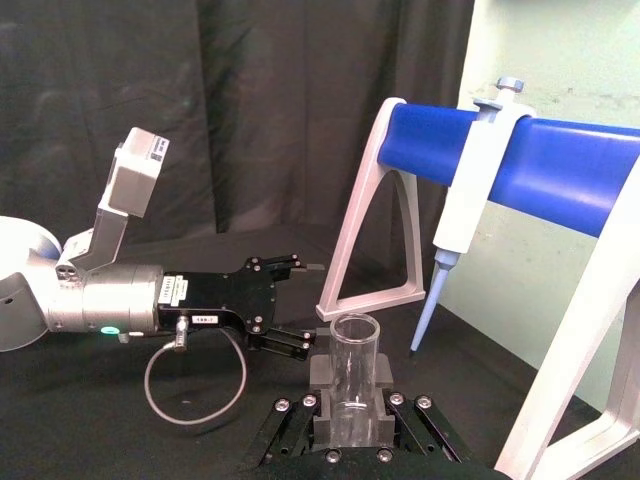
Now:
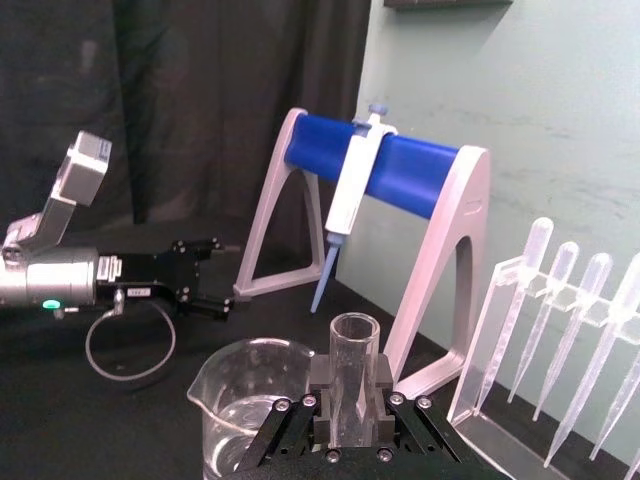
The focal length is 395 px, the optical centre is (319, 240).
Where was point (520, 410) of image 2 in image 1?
out of view
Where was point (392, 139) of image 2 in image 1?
[530, 124]
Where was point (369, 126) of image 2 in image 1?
[498, 107]
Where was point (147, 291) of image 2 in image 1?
[214, 318]
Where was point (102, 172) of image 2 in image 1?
[152, 176]
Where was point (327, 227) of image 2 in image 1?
[436, 242]
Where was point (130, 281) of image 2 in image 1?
[195, 306]
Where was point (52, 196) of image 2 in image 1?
[100, 207]
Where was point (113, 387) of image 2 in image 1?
[176, 429]
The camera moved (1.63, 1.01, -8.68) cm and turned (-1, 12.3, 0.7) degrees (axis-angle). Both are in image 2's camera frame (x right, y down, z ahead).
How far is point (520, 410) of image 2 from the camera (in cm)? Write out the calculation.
Match in image 1: out of view, so can't triangulate
Depth ≈ 43.6 cm
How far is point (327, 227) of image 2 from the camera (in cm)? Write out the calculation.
Match in image 1: (436, 242)
Lens distortion: small
Corrected for the turn = (436, 242) rotated by (1, -12.3, -0.7) degrees = (348, 234)
Shift in x = 348 − 327 = 21 px
Pixels from centre = 348 − 319 = 29 px
Depth = (focal length × move right − pixels from centre × move ahead) ÷ shift = (395 × 1.63 − 29 × (-8.68)) ÷ 21 = (643.85 − (-251.72)) ÷ 21 = 895.57 ÷ 21 = 42.6 cm
